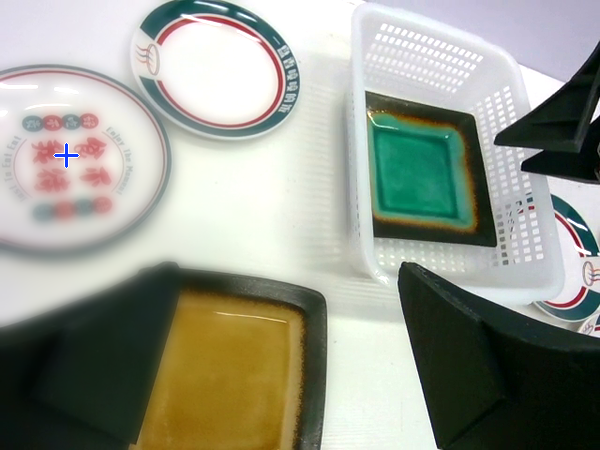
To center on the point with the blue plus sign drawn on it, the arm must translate left.
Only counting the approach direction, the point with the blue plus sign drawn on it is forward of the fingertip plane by 20.6 centimetres.
